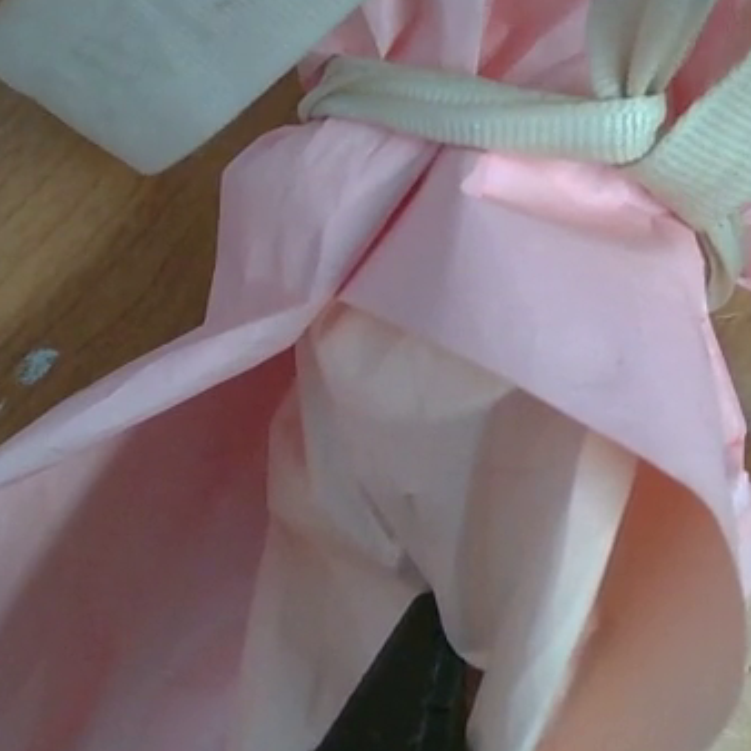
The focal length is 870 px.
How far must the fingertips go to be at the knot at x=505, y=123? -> The fingertips are 5.7 cm from the knot at x=505, y=123.
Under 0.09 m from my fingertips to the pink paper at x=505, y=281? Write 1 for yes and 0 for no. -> 1
